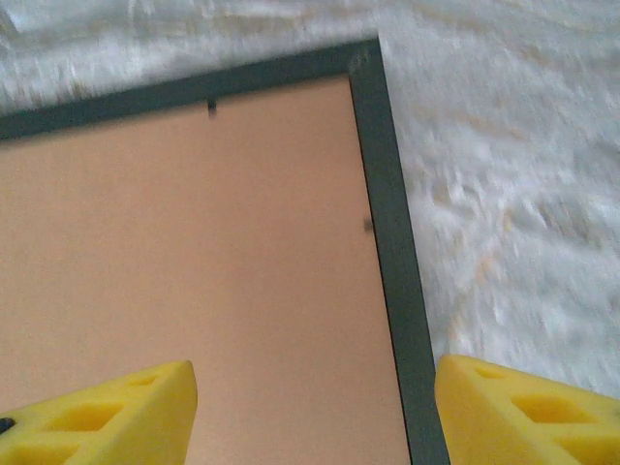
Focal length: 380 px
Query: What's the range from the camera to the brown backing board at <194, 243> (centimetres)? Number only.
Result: 21
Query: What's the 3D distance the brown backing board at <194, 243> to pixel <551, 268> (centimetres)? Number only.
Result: 20
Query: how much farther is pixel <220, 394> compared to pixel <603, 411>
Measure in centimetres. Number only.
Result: 14
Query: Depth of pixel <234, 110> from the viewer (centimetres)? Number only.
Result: 21
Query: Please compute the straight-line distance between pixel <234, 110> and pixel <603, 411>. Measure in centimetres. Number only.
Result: 20
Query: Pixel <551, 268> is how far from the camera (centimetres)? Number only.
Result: 20
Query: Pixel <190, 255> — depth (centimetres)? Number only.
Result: 21
